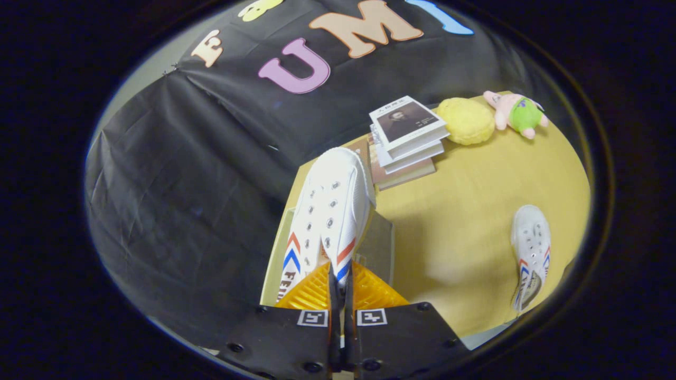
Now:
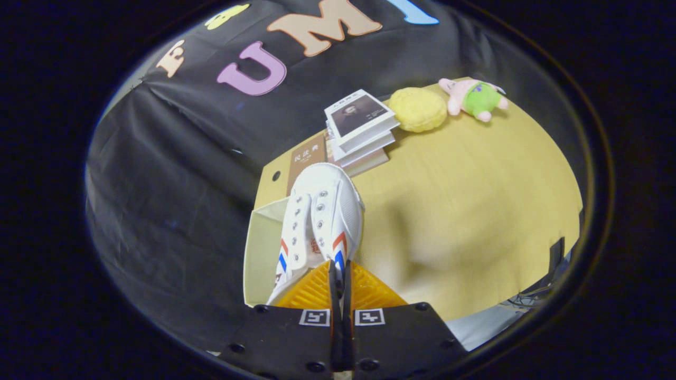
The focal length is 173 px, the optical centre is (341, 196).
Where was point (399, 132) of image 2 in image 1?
[448, 143]
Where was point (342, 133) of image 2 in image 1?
[390, 138]
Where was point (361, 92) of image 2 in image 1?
[407, 98]
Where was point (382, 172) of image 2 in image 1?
[428, 182]
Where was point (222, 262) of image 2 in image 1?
[242, 256]
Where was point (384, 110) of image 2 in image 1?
[435, 118]
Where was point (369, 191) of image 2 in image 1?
[413, 200]
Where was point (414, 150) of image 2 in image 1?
[462, 162]
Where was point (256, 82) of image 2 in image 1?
[299, 79]
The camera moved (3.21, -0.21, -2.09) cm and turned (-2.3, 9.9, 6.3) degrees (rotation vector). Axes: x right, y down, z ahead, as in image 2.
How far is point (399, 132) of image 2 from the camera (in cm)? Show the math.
Same point in image 1: (448, 143)
Lens distortion: too large to triangulate
Depth by eye ≈ 47.8 cm
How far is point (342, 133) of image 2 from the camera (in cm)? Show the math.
Same point in image 1: (390, 138)
Lens distortion: too large to triangulate
Depth by eye ≈ 43.5 cm
